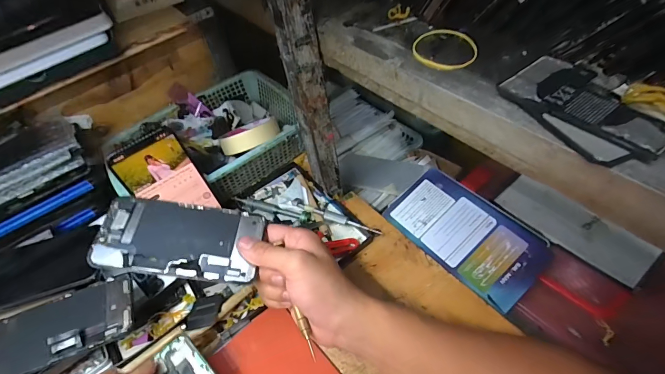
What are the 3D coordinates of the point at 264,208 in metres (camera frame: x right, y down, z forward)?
(-0.092, 0.029, 0.489)

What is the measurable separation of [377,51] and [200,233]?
232 mm

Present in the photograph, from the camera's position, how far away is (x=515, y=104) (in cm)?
23.8

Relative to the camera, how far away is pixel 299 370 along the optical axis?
362 millimetres

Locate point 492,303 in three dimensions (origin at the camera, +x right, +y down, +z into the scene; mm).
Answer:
(175, 128, 395)

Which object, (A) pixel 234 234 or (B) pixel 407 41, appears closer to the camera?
(B) pixel 407 41

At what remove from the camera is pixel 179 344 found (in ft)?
1.18

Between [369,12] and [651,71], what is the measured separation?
0.752 feet

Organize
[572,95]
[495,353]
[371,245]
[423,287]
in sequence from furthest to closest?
1. [371,245]
2. [423,287]
3. [495,353]
4. [572,95]

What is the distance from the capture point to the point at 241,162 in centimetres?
48.1

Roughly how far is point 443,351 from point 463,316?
0.09 m

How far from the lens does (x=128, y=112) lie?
1.721 feet

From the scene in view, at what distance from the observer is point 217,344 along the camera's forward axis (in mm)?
396

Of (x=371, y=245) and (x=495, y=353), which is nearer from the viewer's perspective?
(x=495, y=353)

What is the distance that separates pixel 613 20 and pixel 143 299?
1.611ft

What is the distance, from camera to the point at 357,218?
47.5 cm

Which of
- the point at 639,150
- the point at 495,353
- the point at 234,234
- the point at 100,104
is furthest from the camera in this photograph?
the point at 100,104

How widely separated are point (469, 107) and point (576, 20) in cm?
8.2

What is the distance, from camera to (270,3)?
12.58 inches

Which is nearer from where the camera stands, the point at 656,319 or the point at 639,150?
the point at 639,150

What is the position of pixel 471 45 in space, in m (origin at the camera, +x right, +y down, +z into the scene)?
(0.111, -0.113, 0.288)

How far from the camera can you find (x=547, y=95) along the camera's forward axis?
226 mm

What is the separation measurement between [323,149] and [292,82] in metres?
0.10
